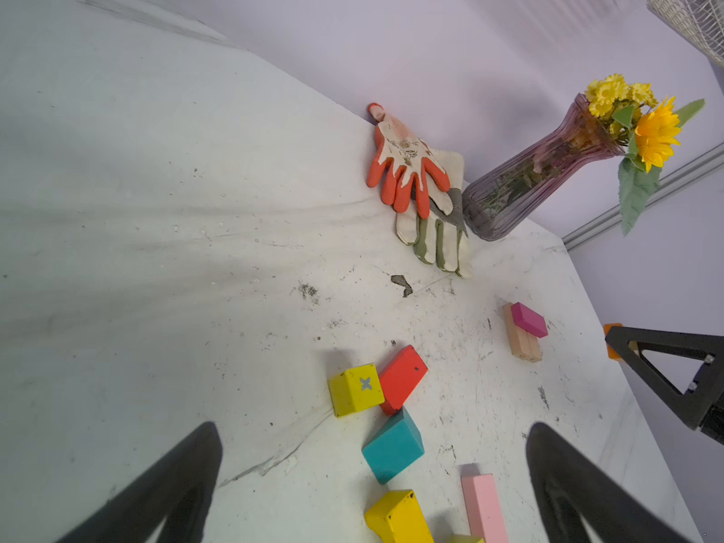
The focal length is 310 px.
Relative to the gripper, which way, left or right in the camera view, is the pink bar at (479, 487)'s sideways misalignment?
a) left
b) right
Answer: b) right
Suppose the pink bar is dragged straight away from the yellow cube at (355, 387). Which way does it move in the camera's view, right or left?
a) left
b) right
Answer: b) right
